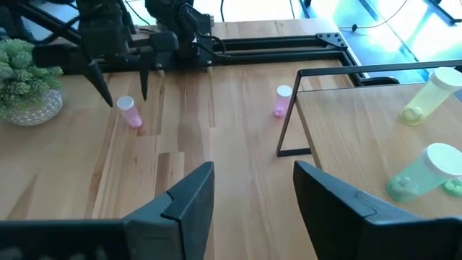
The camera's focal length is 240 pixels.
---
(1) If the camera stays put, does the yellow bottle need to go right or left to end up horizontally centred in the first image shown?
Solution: left
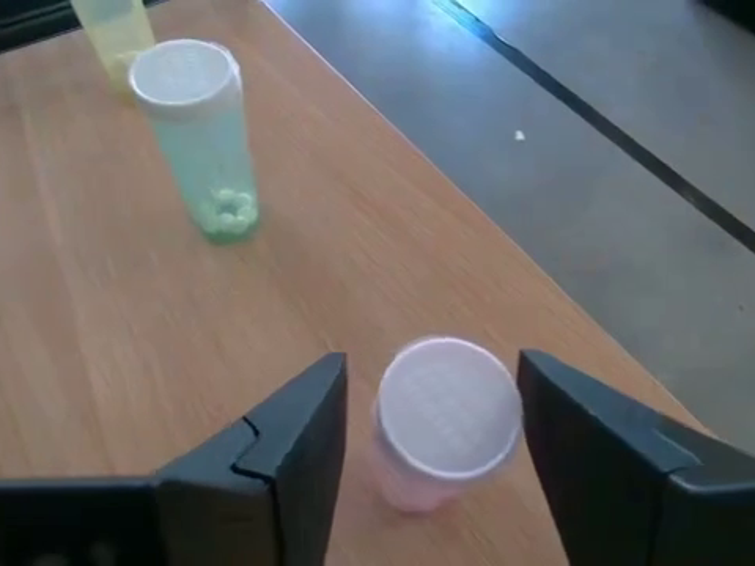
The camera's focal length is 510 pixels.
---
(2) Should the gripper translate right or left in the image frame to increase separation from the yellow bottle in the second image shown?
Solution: right
